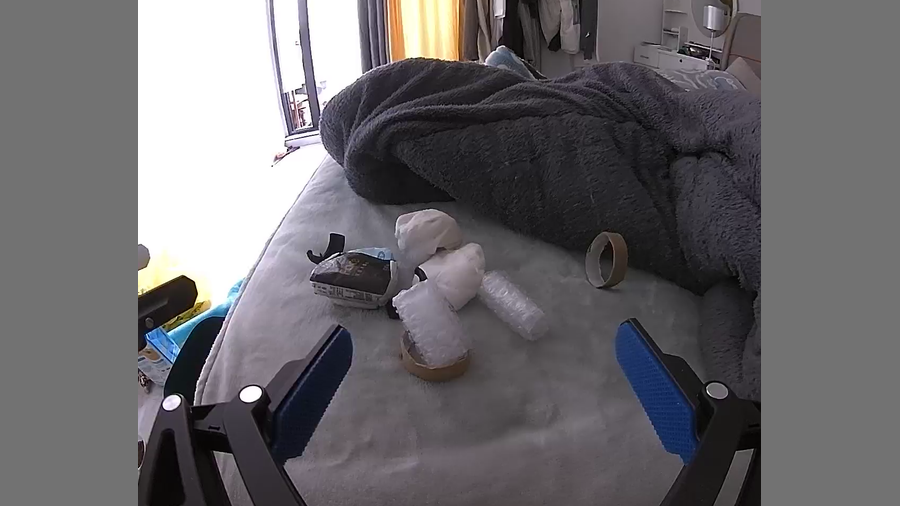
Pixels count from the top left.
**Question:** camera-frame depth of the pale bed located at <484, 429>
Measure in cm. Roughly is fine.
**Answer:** Approx. 20 cm

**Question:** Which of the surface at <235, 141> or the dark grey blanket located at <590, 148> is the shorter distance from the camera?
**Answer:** The dark grey blanket located at <590, 148>

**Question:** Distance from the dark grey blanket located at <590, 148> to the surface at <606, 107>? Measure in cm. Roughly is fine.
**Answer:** Approx. 11 cm

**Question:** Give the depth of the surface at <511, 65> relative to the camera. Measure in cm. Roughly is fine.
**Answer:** Approx. 64 cm

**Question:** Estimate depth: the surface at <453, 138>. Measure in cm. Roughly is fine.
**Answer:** Approx. 37 cm

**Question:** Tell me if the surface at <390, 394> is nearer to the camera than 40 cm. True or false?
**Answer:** True

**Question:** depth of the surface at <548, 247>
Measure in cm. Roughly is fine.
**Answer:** Approx. 37 cm

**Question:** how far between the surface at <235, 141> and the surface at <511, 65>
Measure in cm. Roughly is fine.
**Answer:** Approx. 164 cm

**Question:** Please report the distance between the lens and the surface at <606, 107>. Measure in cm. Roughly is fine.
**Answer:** Approx. 38 cm

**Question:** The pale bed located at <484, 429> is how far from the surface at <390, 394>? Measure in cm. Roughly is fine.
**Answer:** Approx. 7 cm

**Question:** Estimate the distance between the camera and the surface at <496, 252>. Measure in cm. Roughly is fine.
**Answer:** Approx. 37 cm

